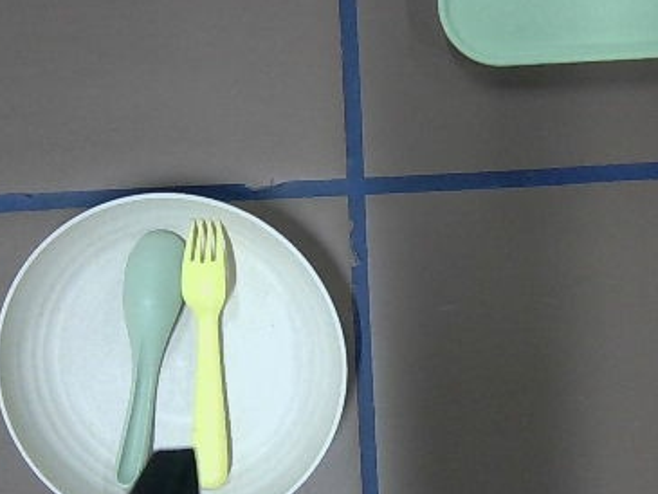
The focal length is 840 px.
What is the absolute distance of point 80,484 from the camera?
19.70 inches

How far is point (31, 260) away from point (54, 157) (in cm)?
6.2

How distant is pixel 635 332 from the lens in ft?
1.59

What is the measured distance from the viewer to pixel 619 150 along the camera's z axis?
472 millimetres

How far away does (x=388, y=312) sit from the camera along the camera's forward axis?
49.3 cm

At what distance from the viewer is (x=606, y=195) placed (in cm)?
47.5

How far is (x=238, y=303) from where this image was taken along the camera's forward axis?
49.6cm

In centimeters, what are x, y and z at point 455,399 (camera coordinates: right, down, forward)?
(7.5, 9.1, 49.6)

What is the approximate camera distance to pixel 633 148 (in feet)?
1.55

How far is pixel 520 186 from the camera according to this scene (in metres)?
0.48

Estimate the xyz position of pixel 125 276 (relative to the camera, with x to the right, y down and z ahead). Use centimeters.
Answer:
(-11.5, 1.7, 48.8)

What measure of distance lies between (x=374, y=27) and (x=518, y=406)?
235 millimetres

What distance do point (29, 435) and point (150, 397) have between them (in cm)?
7.0

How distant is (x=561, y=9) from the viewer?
1.520ft

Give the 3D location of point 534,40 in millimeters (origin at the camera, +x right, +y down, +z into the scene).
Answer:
(115, -115, 466)

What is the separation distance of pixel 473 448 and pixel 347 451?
76 millimetres

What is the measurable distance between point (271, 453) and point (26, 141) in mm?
228

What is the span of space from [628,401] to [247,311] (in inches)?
9.10
